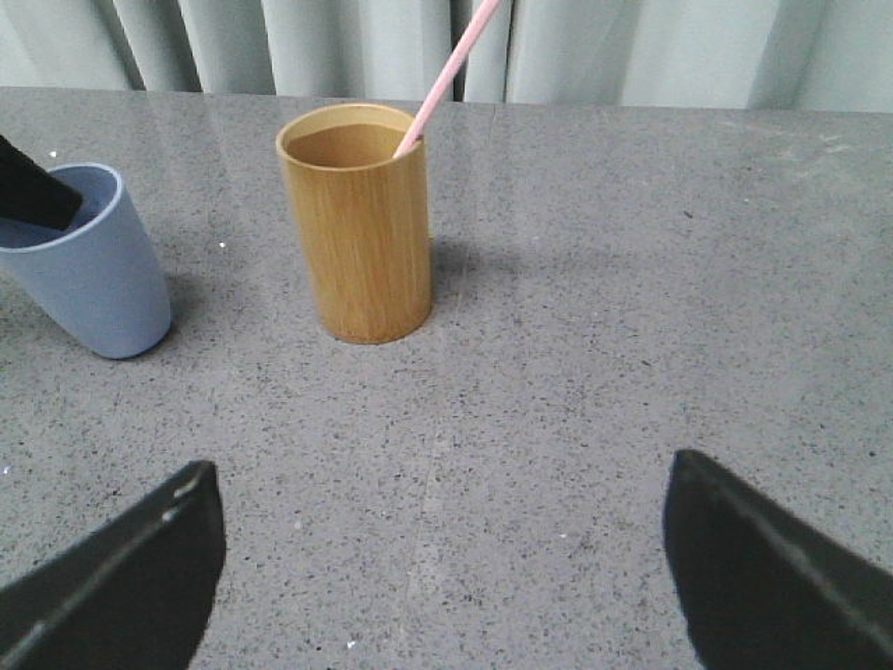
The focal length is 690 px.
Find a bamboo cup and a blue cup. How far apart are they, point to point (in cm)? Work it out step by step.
Bamboo cup: at (357, 198), depth ≈ 36.3 cm
Blue cup: at (91, 272), depth ≈ 37.7 cm
Gap across the image ≈ 15.1 cm
Depth gap = 37.7 - 36.3 = 1.4 cm
Total distance = √(gap across the image² + depth gap²) = √(15.1² + 1.4²) = 15.2 cm
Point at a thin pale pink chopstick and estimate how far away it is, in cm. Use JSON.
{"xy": [476, 28], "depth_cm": 33.3}
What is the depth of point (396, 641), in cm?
30.2
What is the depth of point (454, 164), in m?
0.608
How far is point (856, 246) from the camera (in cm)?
50.4
